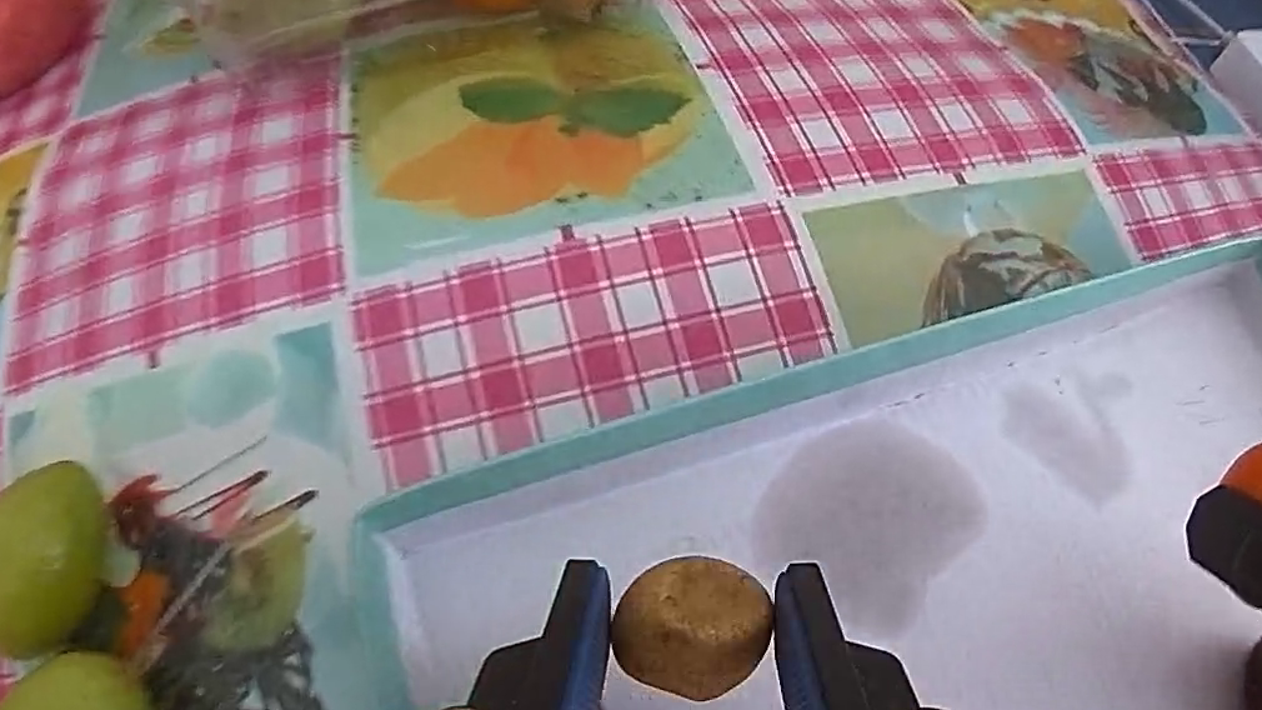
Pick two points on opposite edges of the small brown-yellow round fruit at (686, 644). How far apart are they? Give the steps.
True size ≈ 2.4 cm
Edge pixels: (670, 695), (715, 558)
Apparent size = √((715 - 670)² + (695 - 558)²) = 144 px
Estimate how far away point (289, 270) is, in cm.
19.1
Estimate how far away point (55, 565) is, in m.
0.129
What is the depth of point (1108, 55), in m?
0.278
